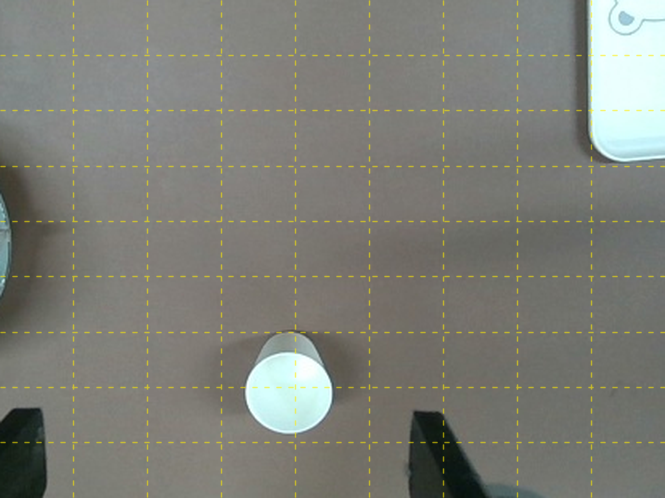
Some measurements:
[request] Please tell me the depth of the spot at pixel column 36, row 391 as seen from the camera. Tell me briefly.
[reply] About 0.628 meters from the camera.
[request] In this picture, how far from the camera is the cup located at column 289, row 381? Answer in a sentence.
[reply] It's about 0.557 meters away.
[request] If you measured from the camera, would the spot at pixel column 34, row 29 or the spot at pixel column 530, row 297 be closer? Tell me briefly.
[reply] Should be the spot at pixel column 34, row 29.
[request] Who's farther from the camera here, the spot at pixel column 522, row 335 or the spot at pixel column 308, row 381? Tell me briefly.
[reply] Probably the spot at pixel column 522, row 335.
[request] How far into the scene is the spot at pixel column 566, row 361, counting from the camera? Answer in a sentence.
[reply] It's roughly 0.660 meters from the lens.
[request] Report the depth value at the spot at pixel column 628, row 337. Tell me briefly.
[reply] About 0.659 meters from the camera.
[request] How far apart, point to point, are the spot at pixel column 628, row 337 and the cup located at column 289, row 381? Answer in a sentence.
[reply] That's roughly 0.350 meters.
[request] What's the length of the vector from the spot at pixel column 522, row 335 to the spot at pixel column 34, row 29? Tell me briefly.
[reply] Around 0.565 meters, point to point.
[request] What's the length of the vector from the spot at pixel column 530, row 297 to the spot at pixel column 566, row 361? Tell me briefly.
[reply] Close to 0.078 meters.
